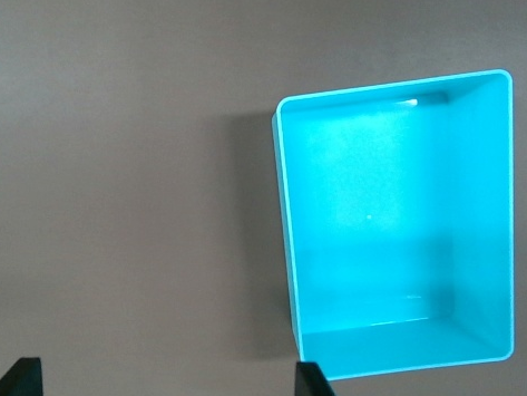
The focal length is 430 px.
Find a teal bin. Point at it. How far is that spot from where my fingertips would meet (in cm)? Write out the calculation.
Where the fingertips would meet: at (172, 368), depth ~ 16.4 cm
Teal bin: at (476, 221), depth ~ 54.2 cm
Ahead = object depth - fingertip depth = 54.2 - 16.4 = 37.8 cm
Right of the fingertips ~ 36.0 cm
Down from the fingertips ~ -4.7 cm
Straight-line distance = sqrt(ahead**2 + right**2 + down**2) = sqrt(37.8**2 + 36.0**2 + (-4.7)**2) = 52.4 cm
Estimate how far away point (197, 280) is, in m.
0.578
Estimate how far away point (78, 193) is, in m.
0.560
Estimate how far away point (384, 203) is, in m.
0.558
